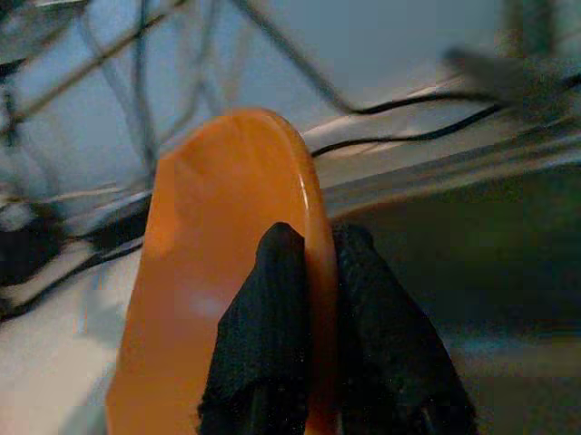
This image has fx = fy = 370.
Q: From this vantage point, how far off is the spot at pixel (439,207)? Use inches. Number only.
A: 10.9
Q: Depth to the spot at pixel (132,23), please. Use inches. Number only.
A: 13.8
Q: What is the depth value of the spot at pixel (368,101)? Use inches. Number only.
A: 13.2
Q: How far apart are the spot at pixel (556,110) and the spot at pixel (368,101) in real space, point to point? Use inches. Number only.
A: 5.7
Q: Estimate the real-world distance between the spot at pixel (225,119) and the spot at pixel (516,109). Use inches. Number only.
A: 8.0
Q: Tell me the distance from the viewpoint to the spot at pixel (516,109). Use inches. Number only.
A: 9.5
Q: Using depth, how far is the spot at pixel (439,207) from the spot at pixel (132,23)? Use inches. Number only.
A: 13.1
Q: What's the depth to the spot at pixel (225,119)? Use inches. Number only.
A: 5.9
